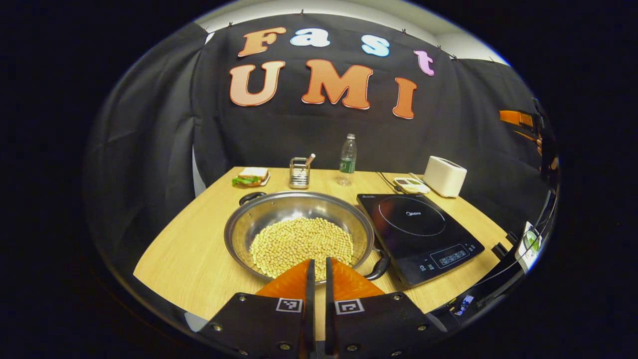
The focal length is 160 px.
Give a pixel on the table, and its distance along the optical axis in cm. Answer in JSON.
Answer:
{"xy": [199, 239], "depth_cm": 27.3}

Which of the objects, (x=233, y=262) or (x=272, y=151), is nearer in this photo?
(x=233, y=262)

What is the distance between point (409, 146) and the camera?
2.876ft

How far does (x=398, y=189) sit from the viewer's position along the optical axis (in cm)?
60.7

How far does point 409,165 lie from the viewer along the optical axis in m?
0.937

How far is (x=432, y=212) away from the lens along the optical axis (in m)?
0.380

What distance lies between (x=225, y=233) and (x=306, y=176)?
42.4 centimetres

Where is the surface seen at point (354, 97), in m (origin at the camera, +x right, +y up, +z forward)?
(0.194, 0.517, 0.730)

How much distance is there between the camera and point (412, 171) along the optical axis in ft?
3.143

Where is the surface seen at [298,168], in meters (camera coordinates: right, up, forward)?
(-0.078, 0.063, 0.606)

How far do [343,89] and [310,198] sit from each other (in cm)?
70.1

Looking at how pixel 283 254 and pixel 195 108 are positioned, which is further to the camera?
pixel 195 108

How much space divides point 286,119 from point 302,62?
15.44 inches

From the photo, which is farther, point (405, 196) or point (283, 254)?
point (405, 196)

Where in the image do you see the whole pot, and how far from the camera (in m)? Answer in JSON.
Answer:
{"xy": [299, 234], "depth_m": 0.324}

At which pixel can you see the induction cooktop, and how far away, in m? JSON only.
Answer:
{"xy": [418, 231], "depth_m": 0.302}

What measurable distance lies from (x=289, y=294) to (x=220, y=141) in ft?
3.415

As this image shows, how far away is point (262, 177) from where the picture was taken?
22.80 inches

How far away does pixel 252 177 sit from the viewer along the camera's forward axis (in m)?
0.567

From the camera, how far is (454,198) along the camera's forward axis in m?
0.566
